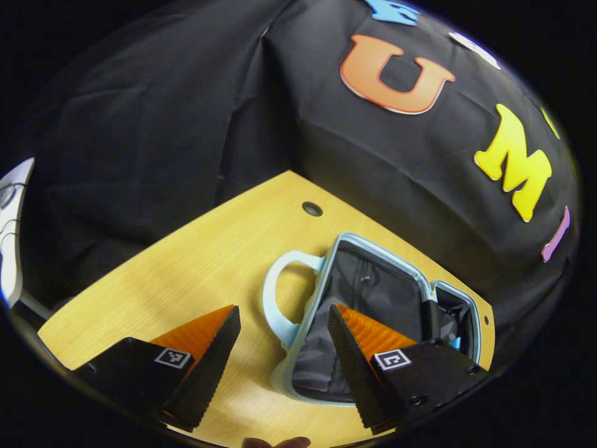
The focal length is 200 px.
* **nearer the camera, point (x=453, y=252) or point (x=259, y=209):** Point (x=259, y=209).
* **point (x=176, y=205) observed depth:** 58.0 cm.
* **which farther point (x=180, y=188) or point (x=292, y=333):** Point (x=180, y=188).
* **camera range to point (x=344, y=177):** 52.9 cm.
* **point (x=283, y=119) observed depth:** 49.8 cm.
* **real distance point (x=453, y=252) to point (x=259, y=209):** 60.2 cm.
